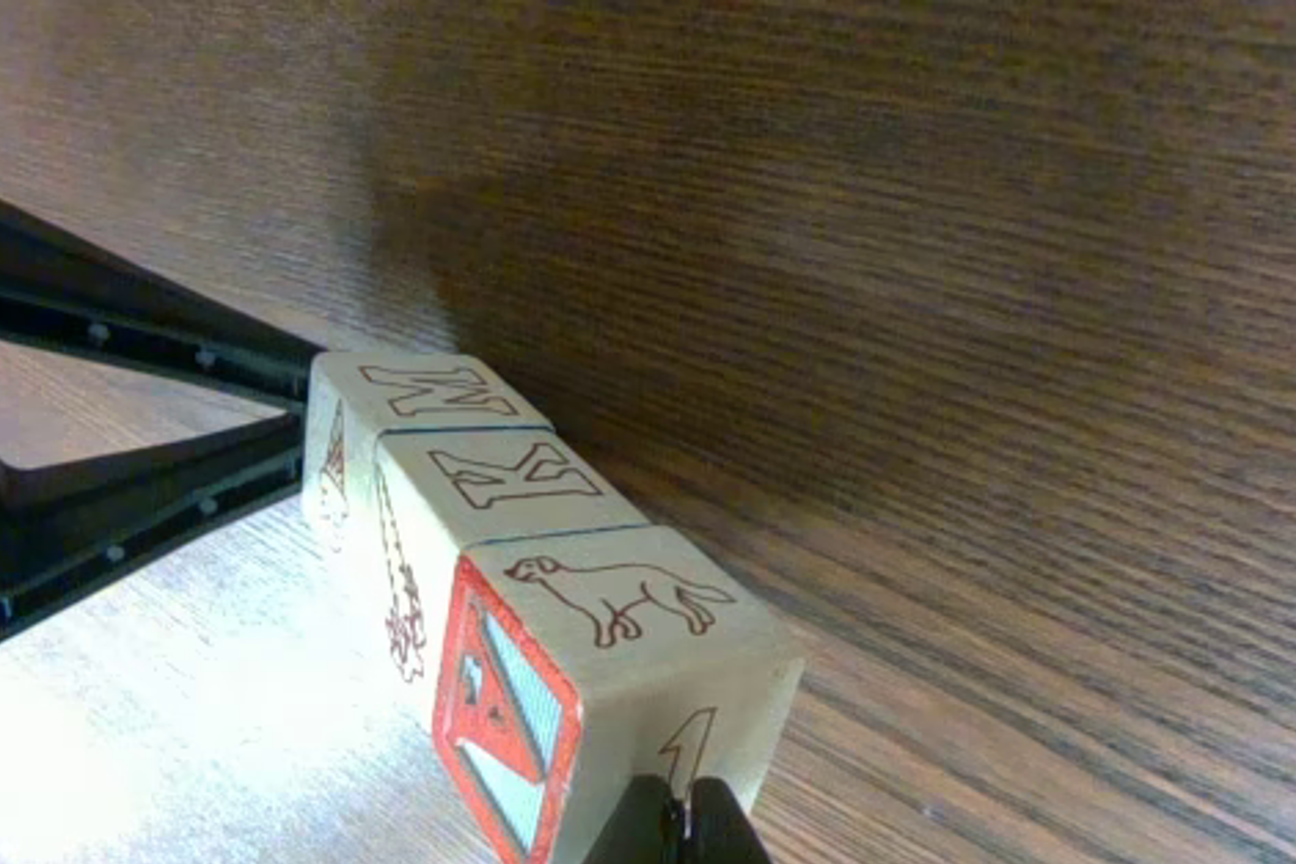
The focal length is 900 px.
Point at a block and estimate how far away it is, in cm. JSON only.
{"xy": [620, 661], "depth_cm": 9.1}
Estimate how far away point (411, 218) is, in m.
0.166
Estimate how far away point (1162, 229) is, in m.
0.100
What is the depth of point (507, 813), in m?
0.100
